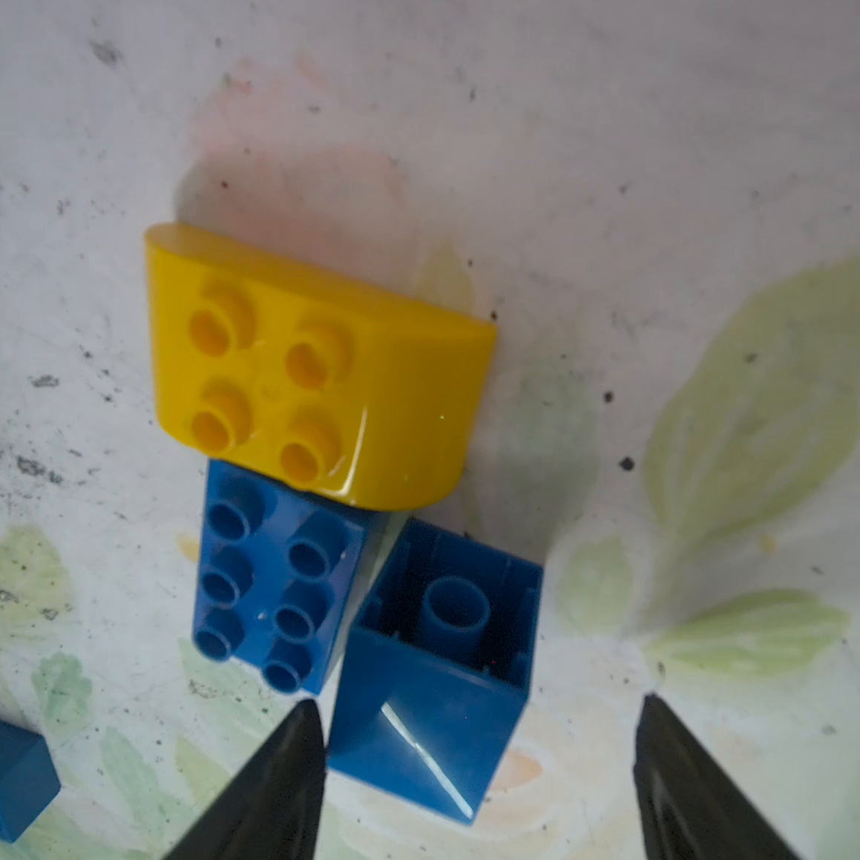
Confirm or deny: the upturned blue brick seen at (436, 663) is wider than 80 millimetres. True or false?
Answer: false
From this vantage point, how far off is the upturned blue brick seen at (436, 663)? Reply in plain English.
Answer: The upturned blue brick seen at (436, 663) lies at roughly 8.4 centimetres from the camera.
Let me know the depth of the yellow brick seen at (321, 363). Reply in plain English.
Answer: In camera coordinates, the yellow brick seen at (321, 363) has a depth of 7.8 centimetres.
